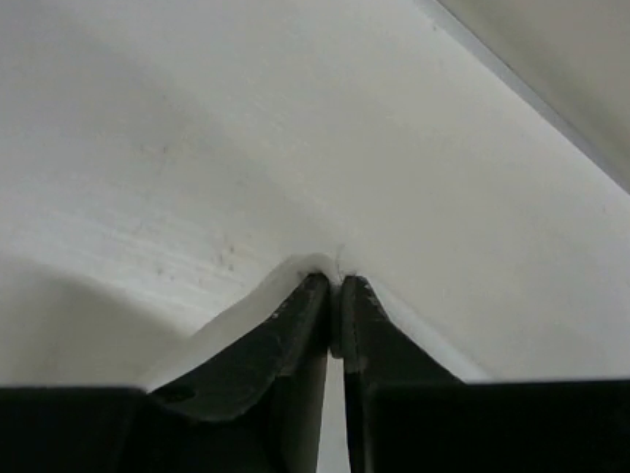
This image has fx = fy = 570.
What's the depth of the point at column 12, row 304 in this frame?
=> 23.6 centimeters
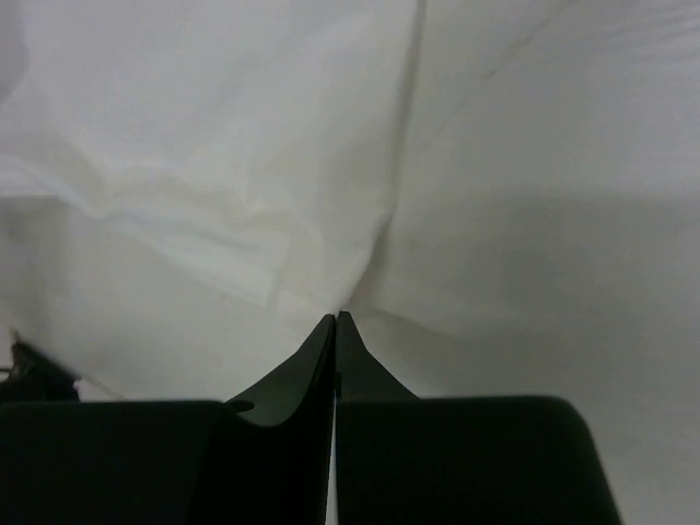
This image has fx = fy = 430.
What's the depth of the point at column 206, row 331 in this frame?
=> 25.0 centimeters
